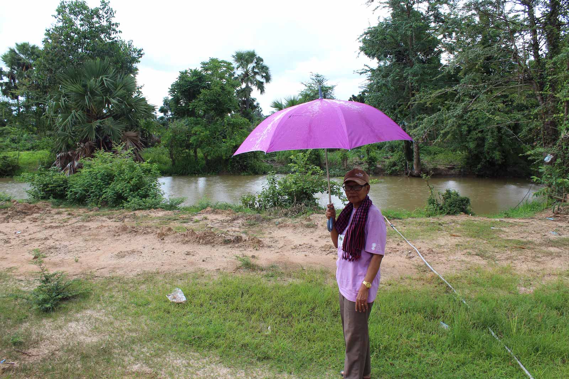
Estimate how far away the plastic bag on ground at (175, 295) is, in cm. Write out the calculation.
Edges: (174, 289), (184, 302)
True size ≈ 17.5 cm
Size in pixels = √((184 − 174)² + (302 − 289)²) = 16 px
Focal length ≈ 340 px
Depth = focal length × true size / size in pixels = 340 × 17.5 / 16 = 371.9 cm
